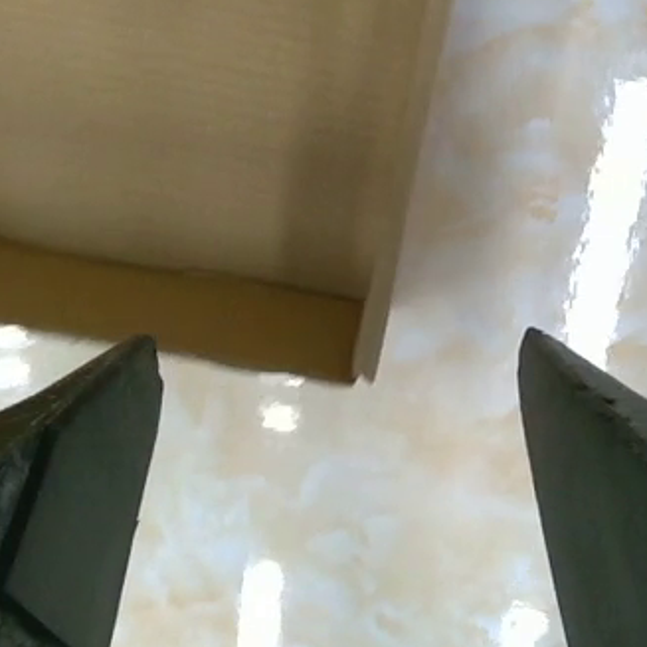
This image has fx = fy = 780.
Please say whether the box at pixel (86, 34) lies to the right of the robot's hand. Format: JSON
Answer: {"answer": false}
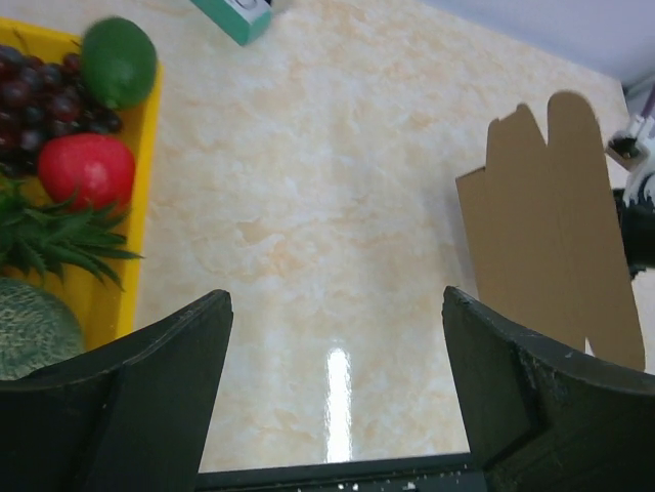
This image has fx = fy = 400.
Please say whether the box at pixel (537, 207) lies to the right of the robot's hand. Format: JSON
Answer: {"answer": true}
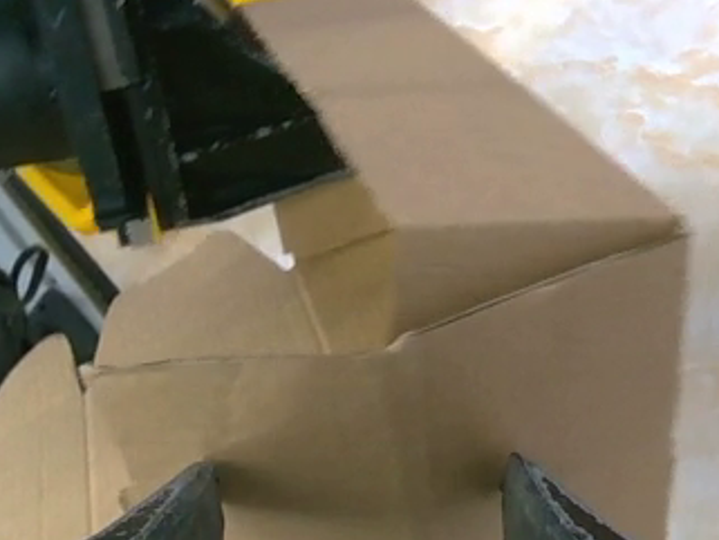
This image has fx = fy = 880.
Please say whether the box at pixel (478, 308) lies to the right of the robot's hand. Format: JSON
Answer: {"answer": true}
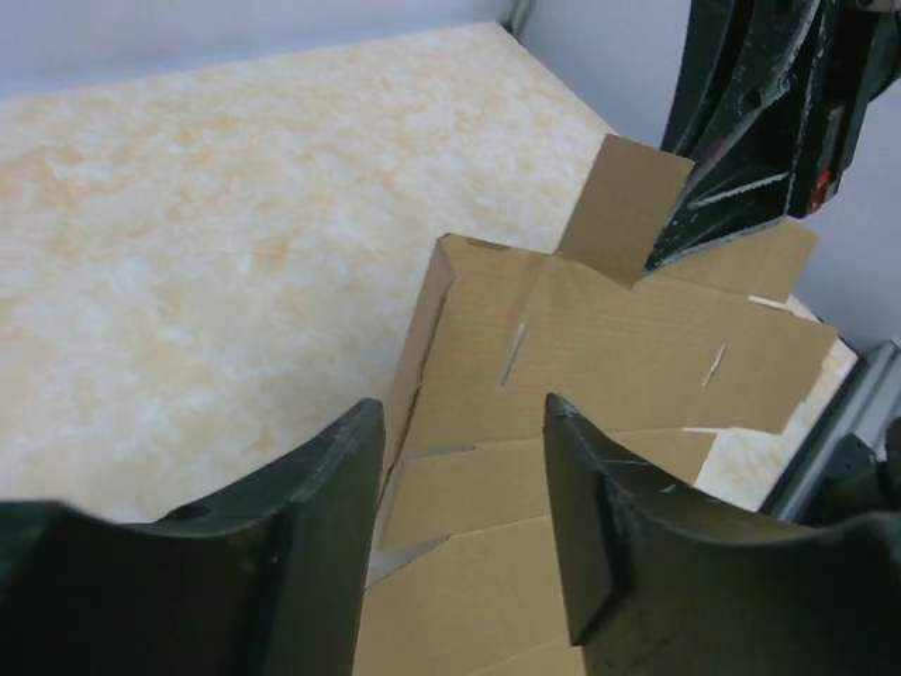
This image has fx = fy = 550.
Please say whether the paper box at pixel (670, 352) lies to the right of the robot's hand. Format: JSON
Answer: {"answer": true}
